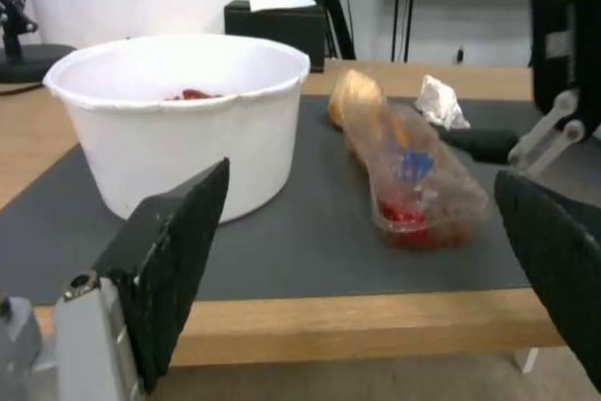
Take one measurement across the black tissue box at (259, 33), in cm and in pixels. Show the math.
Real size ≈ 19.5 cm
Edge pixels: (225, 31), (324, 39)
Apparent size = √((324 − 225)² + (39 − 31)²) = 99 px
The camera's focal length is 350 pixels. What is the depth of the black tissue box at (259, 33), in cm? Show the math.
Distance from the camera = focal length × real size / apparent size = 350 × 19.5 / 99 = 68.9 cm
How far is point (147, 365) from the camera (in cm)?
7.9
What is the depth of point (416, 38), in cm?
333.2
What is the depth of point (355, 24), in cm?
321.2
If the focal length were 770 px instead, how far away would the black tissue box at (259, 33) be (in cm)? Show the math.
Distance from the camera = focal length × real size / apparent size = 770 × 19.5 / 99 = 151.7 cm
